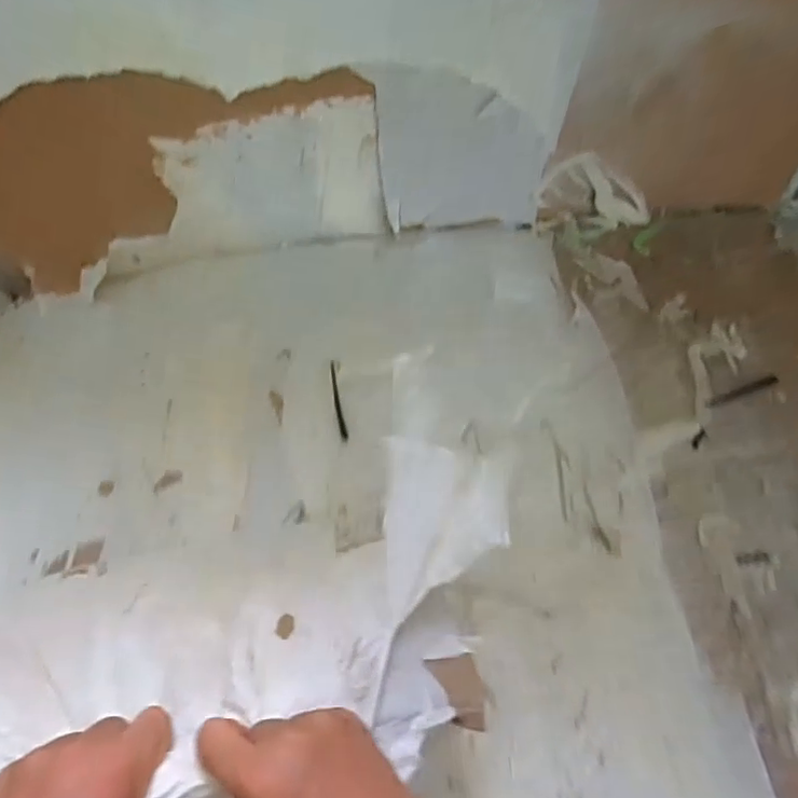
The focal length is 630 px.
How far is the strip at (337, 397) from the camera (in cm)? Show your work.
Edge pixels: (331, 361), (345, 442)
Real size ≈ 7.5 cm
Apparent size = sqrt((345 - 331)^2 + (442 - 361)^2) = 82 px
Distance from the camera = focal length * real size / apparent size = 630 * 7.5 / 82 = 57.6 cm
